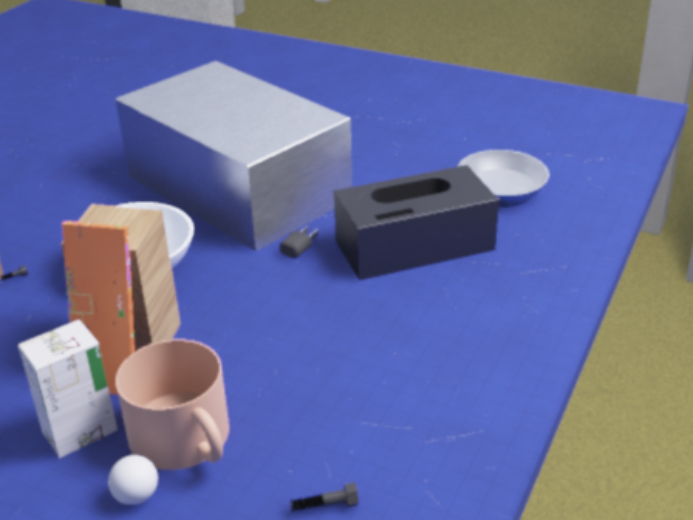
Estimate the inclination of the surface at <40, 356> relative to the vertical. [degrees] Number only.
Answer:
89
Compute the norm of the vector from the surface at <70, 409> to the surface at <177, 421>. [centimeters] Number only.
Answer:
9.0
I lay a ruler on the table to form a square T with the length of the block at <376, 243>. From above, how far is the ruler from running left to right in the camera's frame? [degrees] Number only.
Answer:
72
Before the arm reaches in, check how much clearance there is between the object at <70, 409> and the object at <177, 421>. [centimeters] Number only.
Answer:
1.1
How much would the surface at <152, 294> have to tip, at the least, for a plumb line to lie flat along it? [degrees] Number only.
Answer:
0
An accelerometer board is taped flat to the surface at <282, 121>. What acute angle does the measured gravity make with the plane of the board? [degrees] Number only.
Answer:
90
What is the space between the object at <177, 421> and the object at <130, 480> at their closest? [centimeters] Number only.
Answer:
1.2
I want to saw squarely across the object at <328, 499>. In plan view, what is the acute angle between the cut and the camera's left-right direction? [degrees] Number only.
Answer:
80
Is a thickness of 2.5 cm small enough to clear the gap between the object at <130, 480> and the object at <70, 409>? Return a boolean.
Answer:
true
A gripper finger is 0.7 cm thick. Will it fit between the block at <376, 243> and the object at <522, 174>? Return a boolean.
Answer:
true
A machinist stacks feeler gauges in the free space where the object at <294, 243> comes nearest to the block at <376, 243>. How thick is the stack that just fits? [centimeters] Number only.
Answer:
1.8
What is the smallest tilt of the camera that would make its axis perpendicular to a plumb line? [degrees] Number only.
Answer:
35
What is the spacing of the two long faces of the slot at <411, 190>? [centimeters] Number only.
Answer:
3.1
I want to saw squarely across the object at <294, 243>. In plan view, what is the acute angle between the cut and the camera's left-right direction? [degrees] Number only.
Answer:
34
